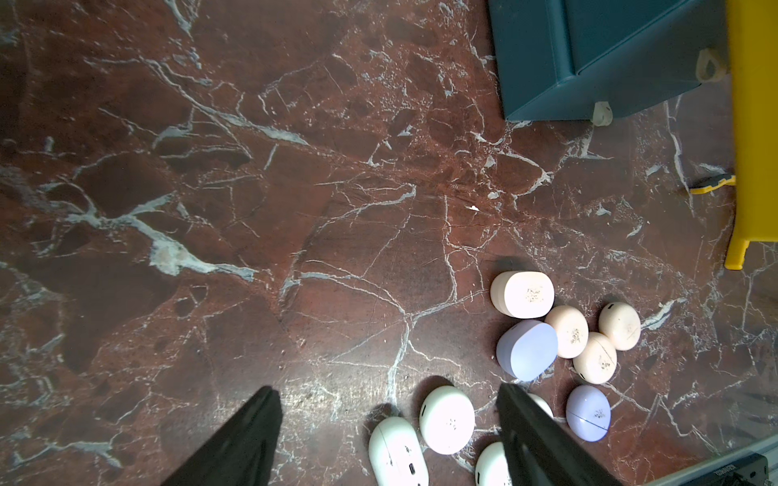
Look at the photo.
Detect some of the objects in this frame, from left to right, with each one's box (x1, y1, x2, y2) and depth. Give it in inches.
white round object: [368, 417, 429, 486], 8.1 in
white round object: [419, 385, 475, 455], 8.8 in
dark teal box: [489, 0, 728, 121], 8.5 in
white round object: [490, 271, 554, 319], 9.8 in
lavender round object: [496, 320, 558, 382], 9.8 in
white round object: [545, 305, 589, 359], 10.8 in
lavender round object: [566, 385, 611, 442], 11.0 in
white round object: [573, 332, 617, 384], 11.2 in
white round object: [599, 302, 641, 351], 11.7 in

